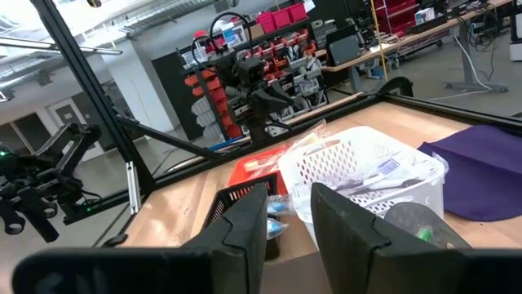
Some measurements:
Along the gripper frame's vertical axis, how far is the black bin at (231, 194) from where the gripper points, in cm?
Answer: The up/down move of the end effector in its own frame that lines it up with the black bin at (231, 194) is 18.3 cm down.
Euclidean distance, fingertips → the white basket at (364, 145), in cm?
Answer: Close to 33.5 cm.
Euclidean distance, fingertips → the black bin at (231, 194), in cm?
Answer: Close to 36.4 cm.
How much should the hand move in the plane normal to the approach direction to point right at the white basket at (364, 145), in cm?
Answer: It's 14.8 cm to the right and 8.5 cm down in the gripper's frame.
